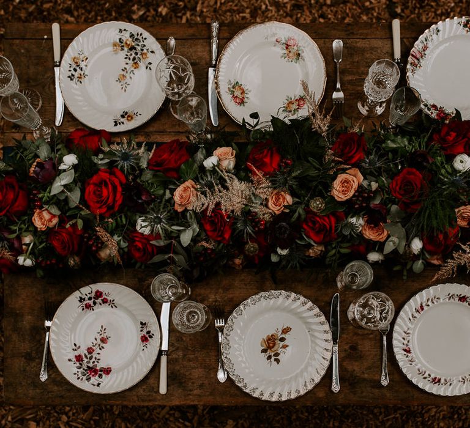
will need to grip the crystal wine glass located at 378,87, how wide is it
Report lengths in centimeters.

7

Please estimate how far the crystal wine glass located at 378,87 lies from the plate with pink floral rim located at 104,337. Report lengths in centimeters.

84

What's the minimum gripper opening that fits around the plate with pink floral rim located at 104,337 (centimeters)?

25

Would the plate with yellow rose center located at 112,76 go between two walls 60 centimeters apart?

yes

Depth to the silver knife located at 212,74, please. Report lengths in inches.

56

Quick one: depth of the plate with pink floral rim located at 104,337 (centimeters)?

140

